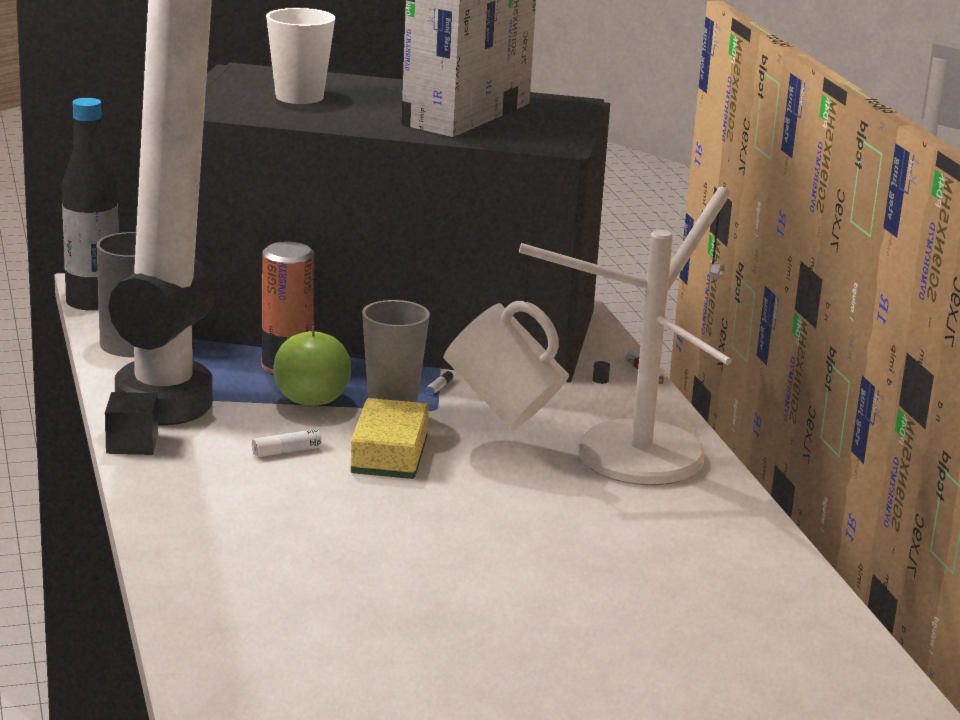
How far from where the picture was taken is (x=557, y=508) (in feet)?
5.893

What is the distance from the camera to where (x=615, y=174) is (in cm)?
548.1

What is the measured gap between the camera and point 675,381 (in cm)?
254.0

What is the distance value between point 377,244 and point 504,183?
152 mm

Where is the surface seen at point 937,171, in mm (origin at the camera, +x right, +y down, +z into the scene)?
(435, -179, 1850)

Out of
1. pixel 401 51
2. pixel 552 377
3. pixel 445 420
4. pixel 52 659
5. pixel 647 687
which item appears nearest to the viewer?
pixel 647 687

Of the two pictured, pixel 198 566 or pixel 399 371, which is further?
pixel 399 371

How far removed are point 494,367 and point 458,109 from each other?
1.005 ft

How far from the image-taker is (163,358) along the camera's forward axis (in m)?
1.899

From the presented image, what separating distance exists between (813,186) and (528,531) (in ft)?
1.926

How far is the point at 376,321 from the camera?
1.941 m

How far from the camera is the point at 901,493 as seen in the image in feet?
6.438

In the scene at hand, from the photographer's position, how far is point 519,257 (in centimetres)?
200.3

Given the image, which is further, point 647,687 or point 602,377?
point 602,377

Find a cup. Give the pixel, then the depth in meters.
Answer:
[394, 348], 1.897 meters

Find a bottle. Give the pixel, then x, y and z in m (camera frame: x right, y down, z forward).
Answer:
(86, 205), at (-0.427, -0.168, 2.113)

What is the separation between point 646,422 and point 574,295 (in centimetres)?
19.8

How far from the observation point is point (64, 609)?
2.826m

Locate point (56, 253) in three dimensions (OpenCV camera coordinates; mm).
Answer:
(-566, -142, 2604)
